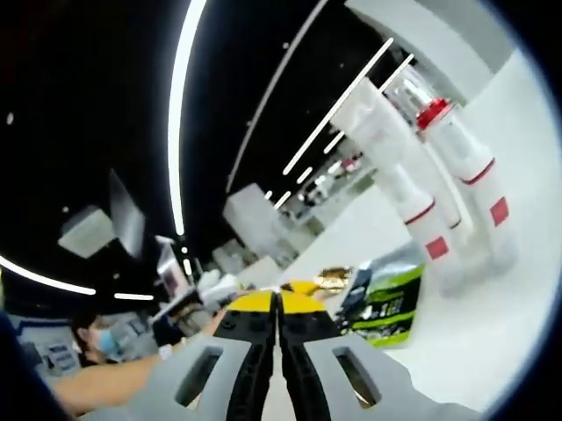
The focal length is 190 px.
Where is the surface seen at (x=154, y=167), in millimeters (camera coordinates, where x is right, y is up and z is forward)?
(-1914, 657, 2358)

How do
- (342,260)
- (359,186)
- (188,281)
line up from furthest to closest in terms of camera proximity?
(359,186), (188,281), (342,260)

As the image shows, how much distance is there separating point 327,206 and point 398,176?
9.225ft

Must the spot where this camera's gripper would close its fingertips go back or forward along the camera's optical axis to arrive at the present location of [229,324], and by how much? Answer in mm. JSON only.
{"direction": "back", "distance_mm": 56}

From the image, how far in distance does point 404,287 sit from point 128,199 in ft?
3.124

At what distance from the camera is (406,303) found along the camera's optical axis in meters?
0.127

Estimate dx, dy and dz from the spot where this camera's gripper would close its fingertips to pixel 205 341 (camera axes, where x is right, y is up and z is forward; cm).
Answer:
(-4.0, 0.3, -7.1)

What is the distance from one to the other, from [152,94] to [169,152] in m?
0.807

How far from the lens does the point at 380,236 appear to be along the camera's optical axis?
1.072ft

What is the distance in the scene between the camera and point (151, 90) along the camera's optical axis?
4.514ft

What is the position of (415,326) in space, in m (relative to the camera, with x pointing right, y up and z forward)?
(0.112, -0.095, 0.098)

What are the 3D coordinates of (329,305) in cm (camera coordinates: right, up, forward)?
(7.6, -14.2, 24.5)

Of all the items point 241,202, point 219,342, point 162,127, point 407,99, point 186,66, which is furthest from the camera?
point 241,202

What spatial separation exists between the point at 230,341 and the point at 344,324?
169mm

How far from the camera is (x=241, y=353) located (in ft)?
0.177

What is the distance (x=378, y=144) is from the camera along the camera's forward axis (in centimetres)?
13.8

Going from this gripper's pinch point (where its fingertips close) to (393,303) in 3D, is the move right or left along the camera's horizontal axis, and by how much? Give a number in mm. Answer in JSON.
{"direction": "right", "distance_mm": 103}

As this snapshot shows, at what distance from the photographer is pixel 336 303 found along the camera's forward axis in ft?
0.774

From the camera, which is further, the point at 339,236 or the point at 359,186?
the point at 359,186

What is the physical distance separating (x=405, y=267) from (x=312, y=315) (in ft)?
0.561

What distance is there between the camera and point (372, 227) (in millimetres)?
406

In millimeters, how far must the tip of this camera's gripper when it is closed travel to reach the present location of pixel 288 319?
53

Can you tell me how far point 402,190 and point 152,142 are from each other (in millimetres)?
2754

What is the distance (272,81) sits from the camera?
2.264m

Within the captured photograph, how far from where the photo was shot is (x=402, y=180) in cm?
10.2

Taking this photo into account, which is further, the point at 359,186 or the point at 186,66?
the point at 359,186

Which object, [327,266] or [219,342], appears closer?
[219,342]
